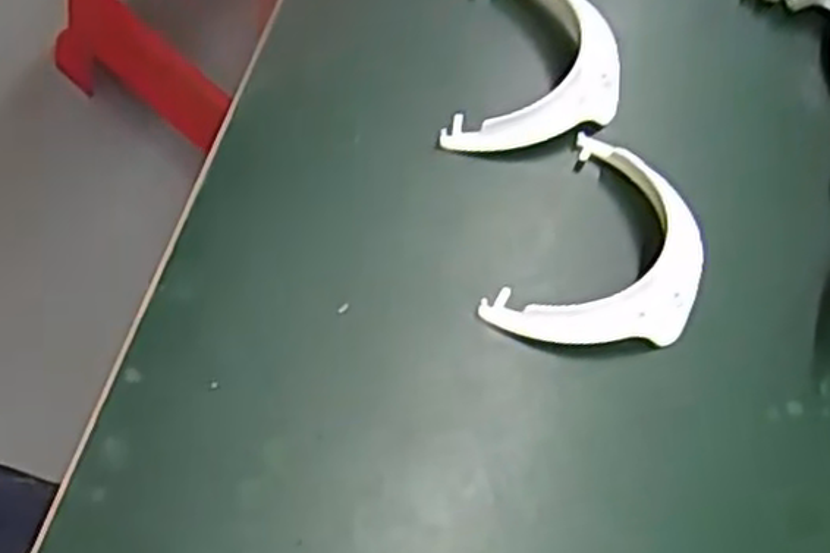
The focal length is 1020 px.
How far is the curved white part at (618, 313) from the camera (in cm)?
28.4
